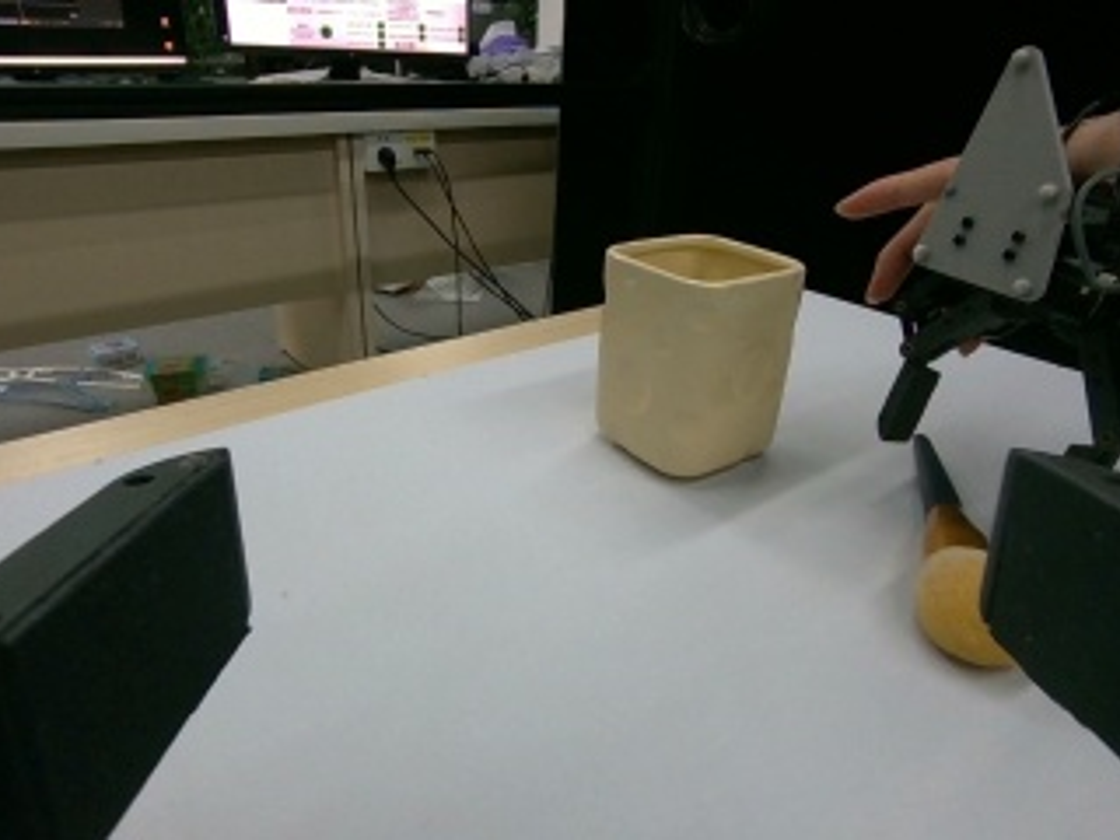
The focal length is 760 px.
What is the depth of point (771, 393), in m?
0.41
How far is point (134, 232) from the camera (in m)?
1.46
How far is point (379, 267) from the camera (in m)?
1.70
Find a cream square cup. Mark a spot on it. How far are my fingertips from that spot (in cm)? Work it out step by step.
Where the fingertips would meet: pixel (618, 470), depth ≈ 11.4 cm
Cream square cup: pixel (698, 313), depth ≈ 36.6 cm
Forward = object depth - fingertip depth = 36.6 - 11.4 = 25.2 cm
Right of the fingertips ≈ 6.0 cm
Down from the fingertips ≈ -5.9 cm
Distance = sqrt(forward^2 + right^2 + down^2) = sqrt(25.2^2 + 6.0^2 + (-5.9)^2) = 26.6 cm
